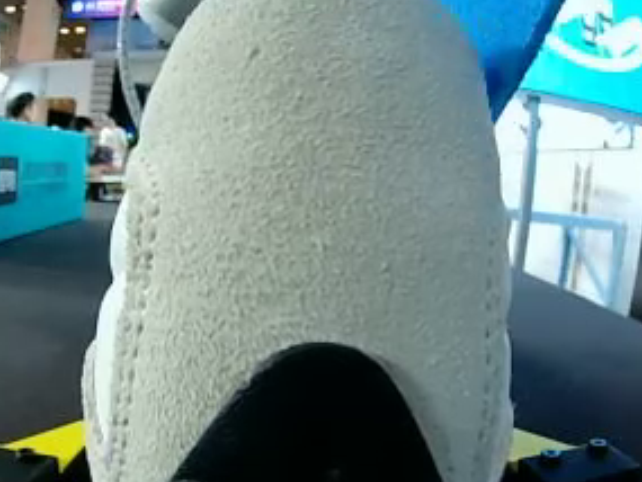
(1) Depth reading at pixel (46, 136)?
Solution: approx. 545mm
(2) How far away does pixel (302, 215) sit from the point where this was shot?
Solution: approx. 64mm
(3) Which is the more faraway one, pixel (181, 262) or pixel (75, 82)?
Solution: pixel (75, 82)
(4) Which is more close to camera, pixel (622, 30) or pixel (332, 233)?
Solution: pixel (332, 233)
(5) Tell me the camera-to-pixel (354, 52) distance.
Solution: approx. 69mm
